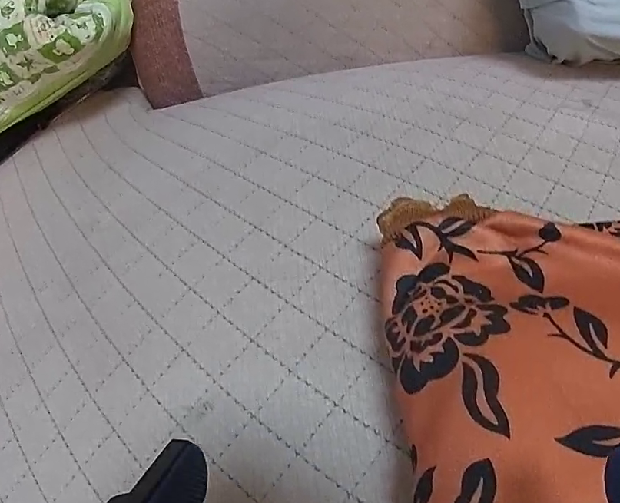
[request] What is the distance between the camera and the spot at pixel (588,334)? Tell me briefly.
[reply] Roughly 6.8 inches from the viewpoint.
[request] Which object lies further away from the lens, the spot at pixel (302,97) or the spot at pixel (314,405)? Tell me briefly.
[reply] The spot at pixel (302,97) is farther.
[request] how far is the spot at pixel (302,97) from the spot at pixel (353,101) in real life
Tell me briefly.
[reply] Approximately 2.6 inches.
